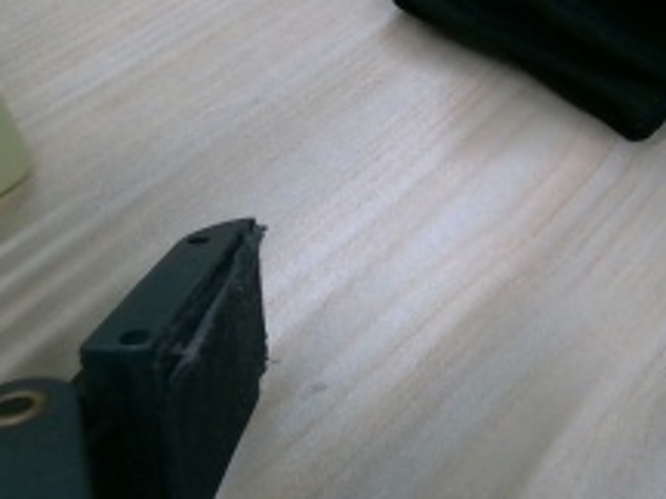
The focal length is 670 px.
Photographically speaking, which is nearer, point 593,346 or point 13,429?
point 13,429

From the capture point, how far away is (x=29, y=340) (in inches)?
4.82

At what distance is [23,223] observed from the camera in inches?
5.21

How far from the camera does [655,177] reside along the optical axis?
14.1cm

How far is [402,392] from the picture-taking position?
119mm

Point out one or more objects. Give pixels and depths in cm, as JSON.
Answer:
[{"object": "glove", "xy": [553, 13], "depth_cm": 13.3}]

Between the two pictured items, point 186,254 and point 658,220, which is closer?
point 186,254

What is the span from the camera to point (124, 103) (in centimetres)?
14.6

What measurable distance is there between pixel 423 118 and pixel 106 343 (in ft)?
0.32

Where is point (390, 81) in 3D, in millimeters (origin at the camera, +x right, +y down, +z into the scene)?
(13, -39, 151)

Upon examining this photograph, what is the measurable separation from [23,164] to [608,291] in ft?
0.38

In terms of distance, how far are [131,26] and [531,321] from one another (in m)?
0.11

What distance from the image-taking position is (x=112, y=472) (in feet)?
0.23

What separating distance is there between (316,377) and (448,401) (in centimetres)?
2.4

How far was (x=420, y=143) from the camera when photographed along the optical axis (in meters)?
0.14

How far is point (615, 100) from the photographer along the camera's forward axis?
141 mm

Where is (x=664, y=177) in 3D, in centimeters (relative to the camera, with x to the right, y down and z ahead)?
(7.4, -1.6, 14.1)

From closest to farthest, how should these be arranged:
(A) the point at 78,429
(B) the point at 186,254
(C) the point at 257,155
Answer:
(A) the point at 78,429 < (B) the point at 186,254 < (C) the point at 257,155
